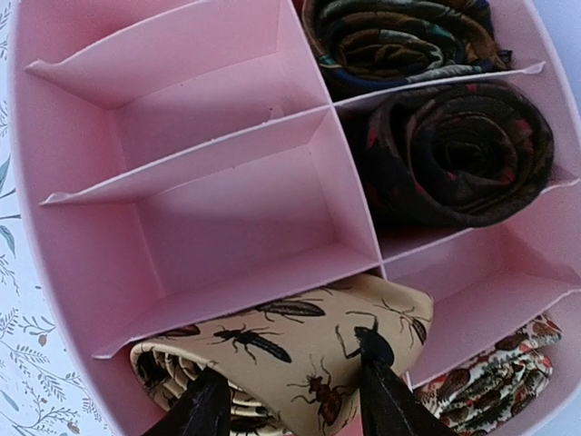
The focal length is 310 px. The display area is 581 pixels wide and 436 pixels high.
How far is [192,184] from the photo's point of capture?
6.46 inches

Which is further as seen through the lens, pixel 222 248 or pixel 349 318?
pixel 222 248

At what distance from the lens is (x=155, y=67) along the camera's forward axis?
136 mm

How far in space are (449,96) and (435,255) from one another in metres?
0.102

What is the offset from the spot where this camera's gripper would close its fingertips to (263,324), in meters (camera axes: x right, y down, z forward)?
(-0.010, -0.018, 0.001)

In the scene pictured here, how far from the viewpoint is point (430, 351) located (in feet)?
0.418

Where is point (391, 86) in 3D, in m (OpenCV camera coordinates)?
(0.037, -0.049, 0.106)

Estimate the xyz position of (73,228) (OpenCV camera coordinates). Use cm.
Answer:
(-8.9, 0.5, 10.5)

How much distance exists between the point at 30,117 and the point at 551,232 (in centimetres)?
25.6

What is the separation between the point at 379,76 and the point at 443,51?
41 mm

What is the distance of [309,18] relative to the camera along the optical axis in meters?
0.102

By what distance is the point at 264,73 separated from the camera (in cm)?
16.7

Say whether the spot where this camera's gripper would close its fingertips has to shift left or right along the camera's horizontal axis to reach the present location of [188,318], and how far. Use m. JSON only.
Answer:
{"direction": "left", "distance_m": 0.042}

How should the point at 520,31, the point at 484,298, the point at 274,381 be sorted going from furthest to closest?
the point at 484,298, the point at 520,31, the point at 274,381

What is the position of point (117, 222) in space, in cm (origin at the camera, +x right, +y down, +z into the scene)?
(-8.9, 0.4, 14.1)

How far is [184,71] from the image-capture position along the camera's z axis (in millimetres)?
152

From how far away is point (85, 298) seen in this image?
10.0 centimetres

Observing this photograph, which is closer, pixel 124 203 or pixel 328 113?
pixel 328 113

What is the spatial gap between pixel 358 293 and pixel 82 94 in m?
0.160

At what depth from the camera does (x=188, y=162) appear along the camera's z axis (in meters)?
0.118

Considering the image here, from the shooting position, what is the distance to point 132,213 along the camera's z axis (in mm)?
158

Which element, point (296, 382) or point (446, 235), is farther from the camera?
point (446, 235)

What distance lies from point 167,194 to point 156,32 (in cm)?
8.8

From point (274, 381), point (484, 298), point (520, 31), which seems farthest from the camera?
point (484, 298)

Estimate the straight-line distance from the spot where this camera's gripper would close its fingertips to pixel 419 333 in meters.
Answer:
0.044

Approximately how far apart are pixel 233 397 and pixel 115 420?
1.93 inches

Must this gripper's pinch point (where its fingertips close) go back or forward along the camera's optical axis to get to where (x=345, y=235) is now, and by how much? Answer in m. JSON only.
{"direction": "forward", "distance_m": 0.060}
